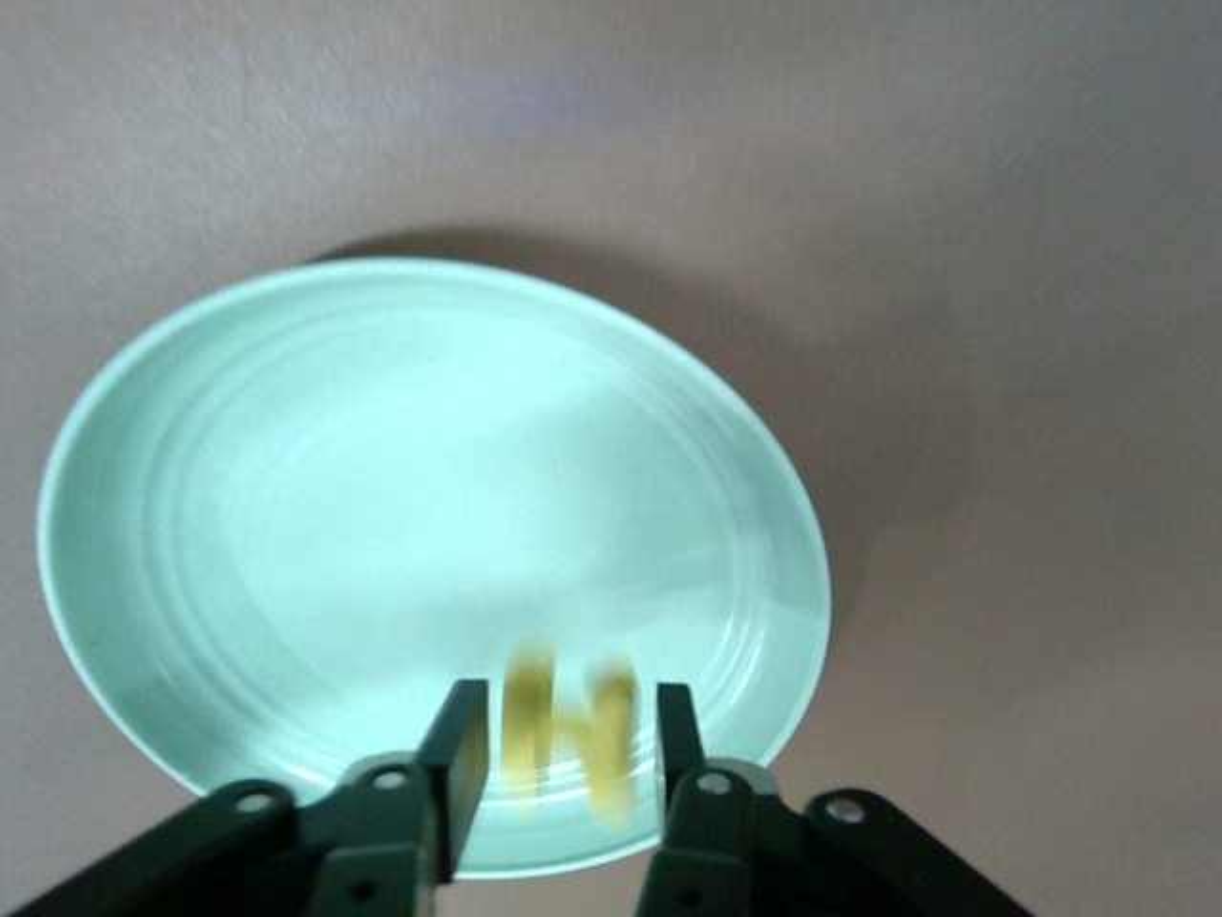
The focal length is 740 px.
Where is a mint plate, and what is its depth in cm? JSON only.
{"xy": [384, 516], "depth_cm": 20.1}
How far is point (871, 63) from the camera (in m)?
0.154
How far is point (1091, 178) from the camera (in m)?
0.165
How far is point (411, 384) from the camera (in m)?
0.183
